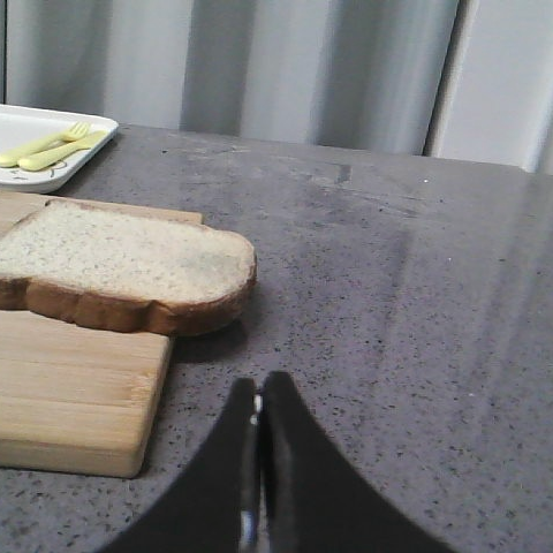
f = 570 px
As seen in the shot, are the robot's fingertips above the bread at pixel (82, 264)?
Nope.

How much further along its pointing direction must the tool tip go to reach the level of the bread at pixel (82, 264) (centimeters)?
The bread at pixel (82, 264): 16.8 cm.

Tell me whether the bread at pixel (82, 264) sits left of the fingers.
Yep

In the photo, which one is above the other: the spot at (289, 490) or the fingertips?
The fingertips appear above the spot at (289, 490) in the photo.

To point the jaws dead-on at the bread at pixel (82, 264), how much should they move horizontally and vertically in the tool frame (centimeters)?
Move the gripper 9.2 cm left and 3.0 cm down.

